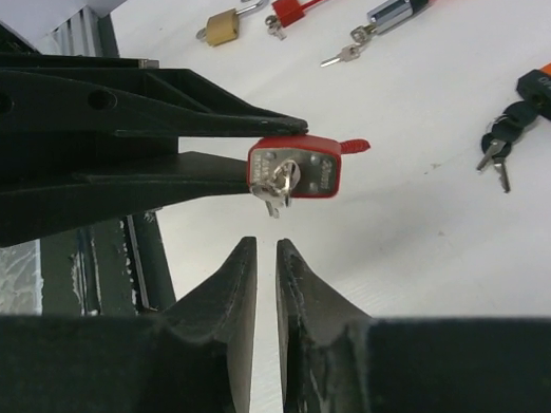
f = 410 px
### Straight-line distance, the surface at (544,105) to the surface at (501,20) in meters?
0.113 m.

### Looking at this photo, is the surface at (501,20) farther from the camera than the surface at (232,262)?
Yes.

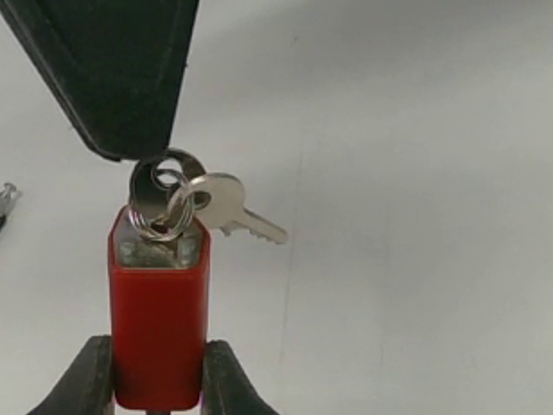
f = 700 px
### Straight-line distance, the surface at (248,270) to the surface at (76,227) in meters?
0.147 m.

### Looking at this photo, is the surface at (415,45) farther from the camera than the surface at (525,148)?
Yes.

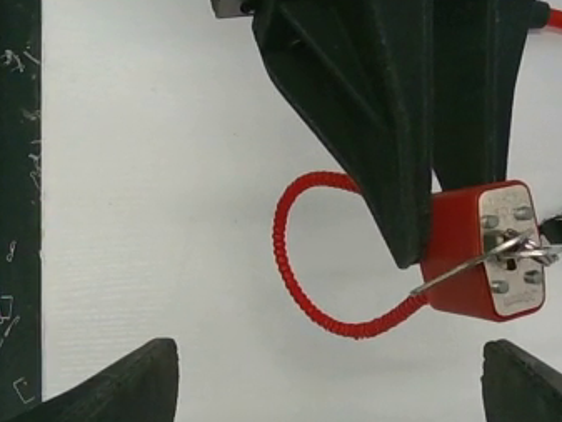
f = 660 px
### Straight-line distance, the surface at (469,397) to the surface at (551,326) in meters?
0.080 m.

### Looking at this photo, is the surface at (254,105) farther from the camera than the surface at (182,289)?
Yes.

